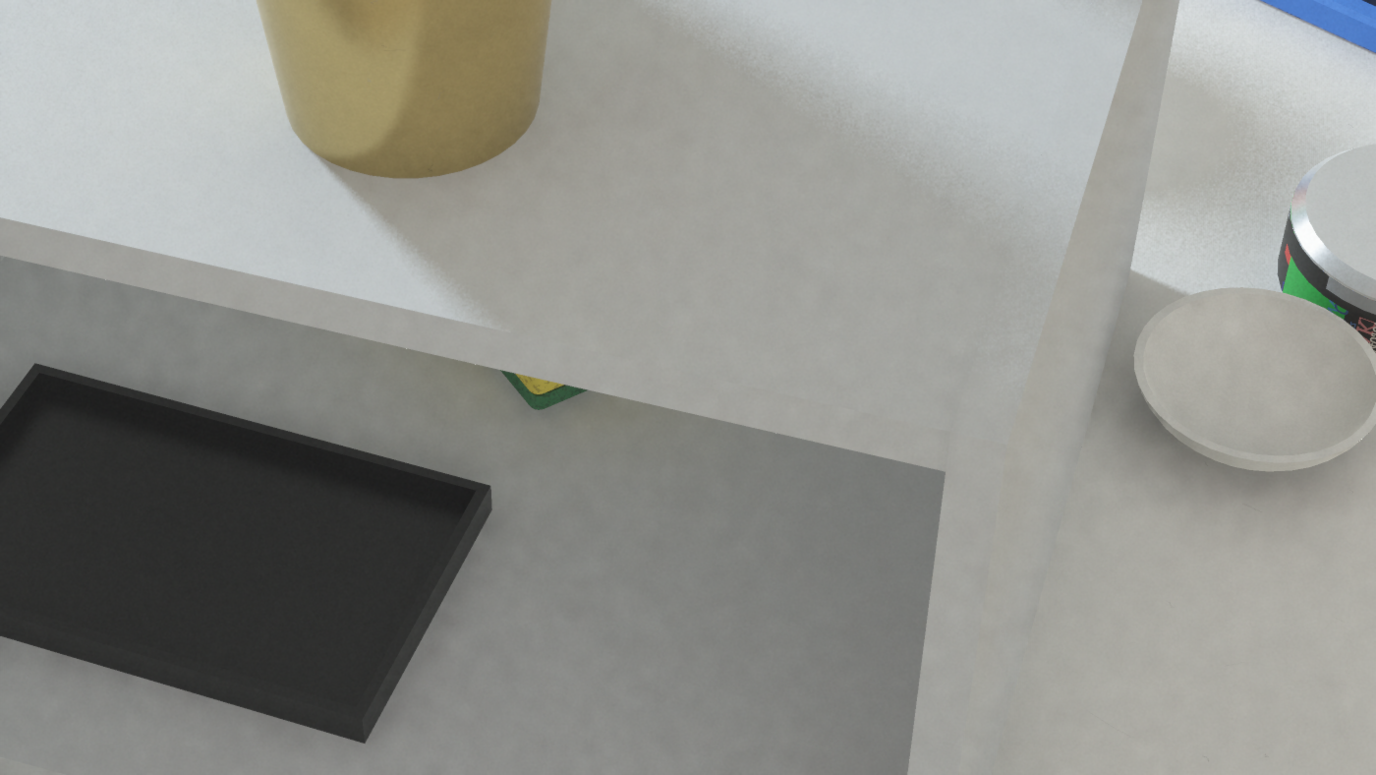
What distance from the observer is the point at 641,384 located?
1.826 feet

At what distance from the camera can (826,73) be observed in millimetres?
623

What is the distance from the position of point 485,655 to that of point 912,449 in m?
0.251

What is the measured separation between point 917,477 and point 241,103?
0.941ft

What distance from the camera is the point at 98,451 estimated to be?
81.5cm

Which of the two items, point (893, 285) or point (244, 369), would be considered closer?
point (893, 285)

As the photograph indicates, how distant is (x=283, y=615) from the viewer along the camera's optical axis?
2.526ft

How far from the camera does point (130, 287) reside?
87.3 cm

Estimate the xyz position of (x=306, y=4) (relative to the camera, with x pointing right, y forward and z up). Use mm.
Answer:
(-81, 558, 81)

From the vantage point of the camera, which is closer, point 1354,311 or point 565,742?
point 565,742

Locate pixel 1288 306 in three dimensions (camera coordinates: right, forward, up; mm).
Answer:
(197, 867, 27)

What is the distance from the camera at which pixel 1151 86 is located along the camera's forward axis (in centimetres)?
77.3

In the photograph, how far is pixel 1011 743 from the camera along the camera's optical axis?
760mm

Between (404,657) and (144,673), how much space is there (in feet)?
0.243

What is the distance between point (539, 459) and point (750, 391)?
27.9cm

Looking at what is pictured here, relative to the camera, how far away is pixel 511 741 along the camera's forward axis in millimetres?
742

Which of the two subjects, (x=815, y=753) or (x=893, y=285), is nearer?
(x=893, y=285)
